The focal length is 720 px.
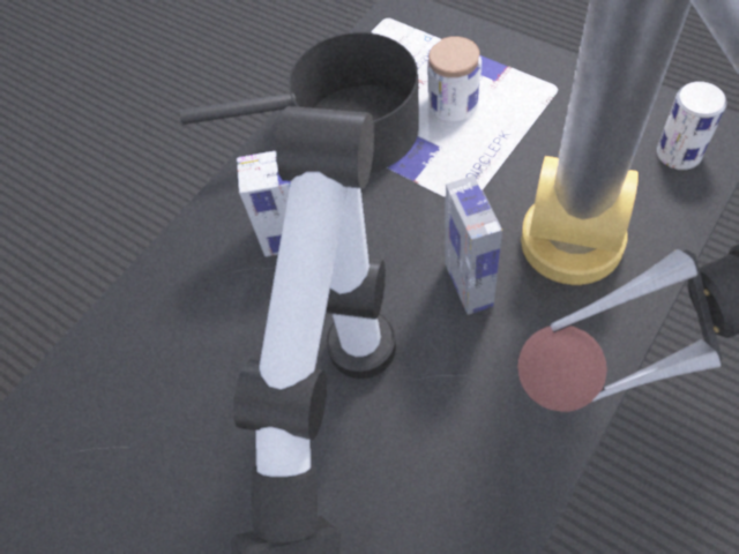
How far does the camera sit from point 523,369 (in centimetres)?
55.5

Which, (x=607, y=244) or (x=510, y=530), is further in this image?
(x=607, y=244)

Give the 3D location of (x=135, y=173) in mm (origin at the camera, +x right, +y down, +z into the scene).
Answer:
(-700, -310, 2170)

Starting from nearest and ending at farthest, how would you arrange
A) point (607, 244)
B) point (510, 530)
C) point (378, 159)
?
point (510, 530), point (607, 244), point (378, 159)

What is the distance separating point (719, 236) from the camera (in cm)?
187.6

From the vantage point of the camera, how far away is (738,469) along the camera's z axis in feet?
5.171

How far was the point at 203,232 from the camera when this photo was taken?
3.689 ft

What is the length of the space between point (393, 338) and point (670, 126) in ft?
1.685

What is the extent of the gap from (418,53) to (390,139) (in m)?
0.262

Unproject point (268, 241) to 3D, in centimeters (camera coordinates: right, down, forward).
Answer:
(-14.8, -5.2, 105.9)

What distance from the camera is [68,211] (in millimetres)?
2118

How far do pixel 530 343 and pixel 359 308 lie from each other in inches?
11.60

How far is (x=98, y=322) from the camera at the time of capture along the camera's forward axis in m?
1.059

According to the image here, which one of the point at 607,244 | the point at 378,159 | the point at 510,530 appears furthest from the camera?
the point at 378,159

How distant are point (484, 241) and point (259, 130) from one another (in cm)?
52.6

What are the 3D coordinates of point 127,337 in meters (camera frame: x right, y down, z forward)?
(-0.348, 0.087, 1.041)

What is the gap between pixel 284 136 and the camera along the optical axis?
64.8 centimetres

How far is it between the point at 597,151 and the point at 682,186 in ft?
1.228

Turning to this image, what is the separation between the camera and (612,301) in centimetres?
54.4

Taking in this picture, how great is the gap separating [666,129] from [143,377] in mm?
835

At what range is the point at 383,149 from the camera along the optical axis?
1.113m

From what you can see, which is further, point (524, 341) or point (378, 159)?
point (378, 159)
